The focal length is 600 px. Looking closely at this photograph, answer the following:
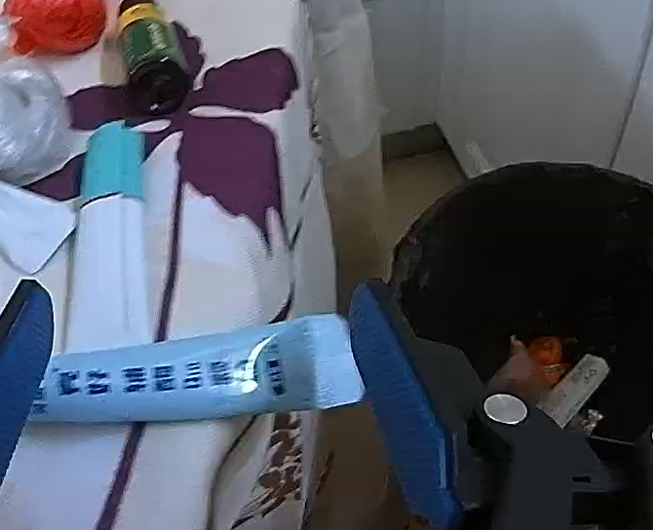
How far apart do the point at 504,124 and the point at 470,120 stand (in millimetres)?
108

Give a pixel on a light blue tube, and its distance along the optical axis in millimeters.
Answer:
[189, 374], 128 millimeters

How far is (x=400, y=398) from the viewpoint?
0.097 m

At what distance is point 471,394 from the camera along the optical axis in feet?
0.301

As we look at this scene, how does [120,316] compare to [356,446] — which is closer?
[120,316]

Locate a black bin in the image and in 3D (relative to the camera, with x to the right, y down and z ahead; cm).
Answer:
[590, 234], at (21.3, -1.5, 45.3)

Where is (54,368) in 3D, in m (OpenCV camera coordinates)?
(-0.060, 0.026, 0.126)

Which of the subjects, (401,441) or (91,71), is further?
(91,71)

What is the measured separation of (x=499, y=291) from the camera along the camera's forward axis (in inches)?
18.77

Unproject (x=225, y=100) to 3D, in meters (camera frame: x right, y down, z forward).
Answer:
(-0.035, -0.058, 0.206)

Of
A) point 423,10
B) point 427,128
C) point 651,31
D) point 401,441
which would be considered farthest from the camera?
point 427,128

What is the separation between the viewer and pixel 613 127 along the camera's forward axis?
1.683ft

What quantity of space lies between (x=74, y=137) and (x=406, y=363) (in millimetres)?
153

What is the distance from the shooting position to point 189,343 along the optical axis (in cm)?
13.4

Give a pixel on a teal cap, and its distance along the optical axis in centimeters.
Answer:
(113, 163), 17.0 centimeters

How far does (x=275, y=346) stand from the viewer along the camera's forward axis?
0.455 feet

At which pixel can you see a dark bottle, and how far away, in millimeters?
(153, 51), 189 millimeters

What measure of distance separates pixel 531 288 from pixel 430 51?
0.504 m

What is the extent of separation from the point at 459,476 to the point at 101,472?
83 mm

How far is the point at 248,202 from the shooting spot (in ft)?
0.581

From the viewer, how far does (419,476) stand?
85 mm
